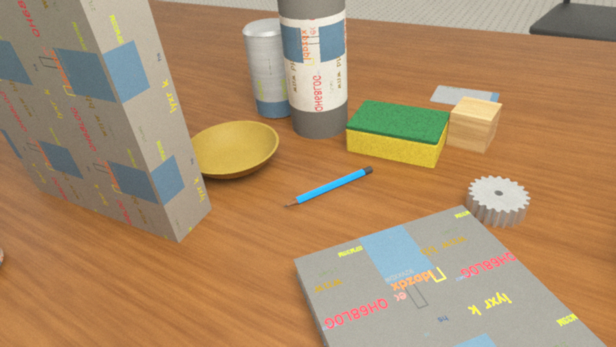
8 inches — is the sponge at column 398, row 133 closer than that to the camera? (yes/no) No
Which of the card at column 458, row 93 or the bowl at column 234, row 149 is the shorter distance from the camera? The bowl
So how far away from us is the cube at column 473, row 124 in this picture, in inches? 17 inches
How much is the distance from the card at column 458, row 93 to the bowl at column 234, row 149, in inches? 13 inches
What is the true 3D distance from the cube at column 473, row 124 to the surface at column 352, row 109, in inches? 7 inches
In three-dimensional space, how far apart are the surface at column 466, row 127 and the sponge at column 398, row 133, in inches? 3 inches
